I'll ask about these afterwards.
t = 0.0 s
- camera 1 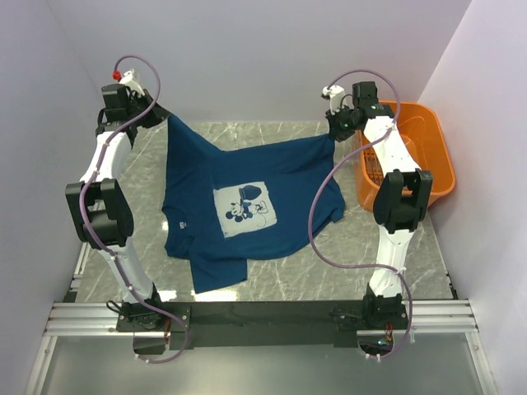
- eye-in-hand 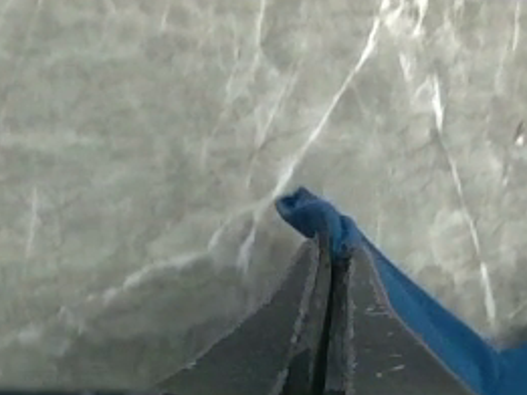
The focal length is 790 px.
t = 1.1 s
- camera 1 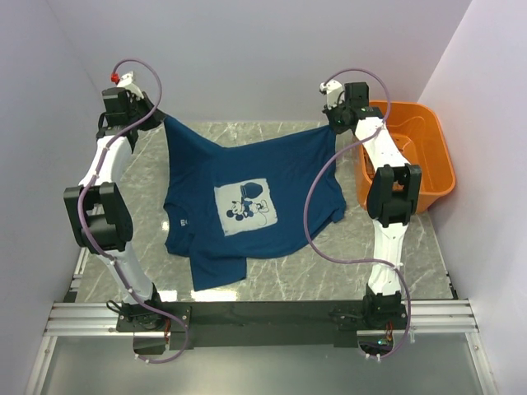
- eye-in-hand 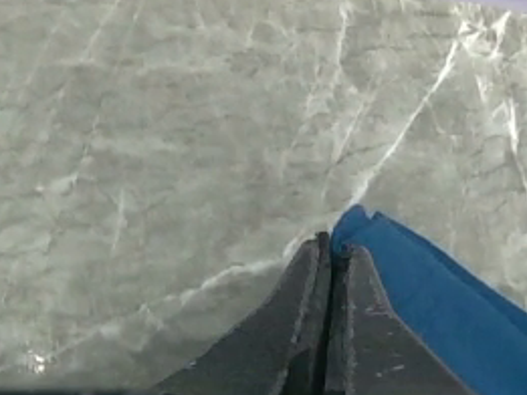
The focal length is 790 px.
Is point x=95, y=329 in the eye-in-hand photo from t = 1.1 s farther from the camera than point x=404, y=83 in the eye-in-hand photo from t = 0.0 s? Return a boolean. False
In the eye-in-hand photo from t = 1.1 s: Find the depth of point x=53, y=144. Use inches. 14.1
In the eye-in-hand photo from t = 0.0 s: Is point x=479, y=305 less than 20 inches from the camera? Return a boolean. True
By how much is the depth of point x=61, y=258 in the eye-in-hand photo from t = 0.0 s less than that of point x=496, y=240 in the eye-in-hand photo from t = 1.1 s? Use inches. 2.7
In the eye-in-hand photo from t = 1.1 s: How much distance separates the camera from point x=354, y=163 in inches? 15.8
